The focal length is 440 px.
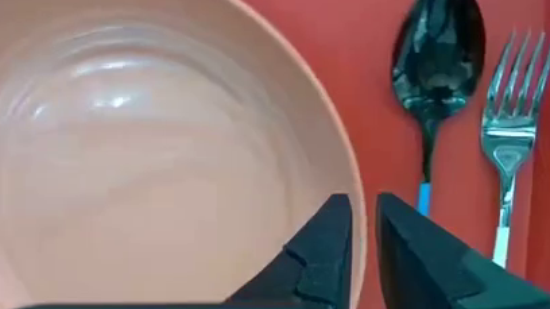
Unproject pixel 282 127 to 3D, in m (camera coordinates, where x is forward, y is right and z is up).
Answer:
(0.218, 0.004, 0.014)

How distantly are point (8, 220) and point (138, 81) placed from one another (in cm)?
11.5

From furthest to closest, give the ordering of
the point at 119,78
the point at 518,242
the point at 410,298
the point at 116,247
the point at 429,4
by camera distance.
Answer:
the point at 116,247, the point at 119,78, the point at 518,242, the point at 429,4, the point at 410,298

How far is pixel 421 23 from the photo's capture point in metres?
0.18

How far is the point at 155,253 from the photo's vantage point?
0.25 m

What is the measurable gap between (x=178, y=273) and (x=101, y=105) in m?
0.10

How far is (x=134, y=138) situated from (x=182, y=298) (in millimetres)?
93

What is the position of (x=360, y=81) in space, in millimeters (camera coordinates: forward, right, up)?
(213, 43, 36)

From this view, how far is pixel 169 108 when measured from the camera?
234mm

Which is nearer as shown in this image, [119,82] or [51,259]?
[119,82]

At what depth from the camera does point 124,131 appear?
0.24 m

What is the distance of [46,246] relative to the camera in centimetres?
26.7

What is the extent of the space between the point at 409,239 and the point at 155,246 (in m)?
0.20

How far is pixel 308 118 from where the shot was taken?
0.658 feet

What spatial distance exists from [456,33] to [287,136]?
0.304 feet

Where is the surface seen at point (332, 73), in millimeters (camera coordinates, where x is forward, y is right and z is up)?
(216, 29, 40)

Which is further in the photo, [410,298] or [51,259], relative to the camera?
[51,259]

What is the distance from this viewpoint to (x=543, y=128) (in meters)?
0.19

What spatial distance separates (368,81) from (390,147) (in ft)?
0.11

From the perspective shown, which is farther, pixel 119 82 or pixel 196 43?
pixel 119 82

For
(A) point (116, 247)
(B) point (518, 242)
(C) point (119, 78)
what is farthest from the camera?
(A) point (116, 247)

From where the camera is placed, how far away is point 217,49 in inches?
8.18

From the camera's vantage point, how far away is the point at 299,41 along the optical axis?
21.7cm
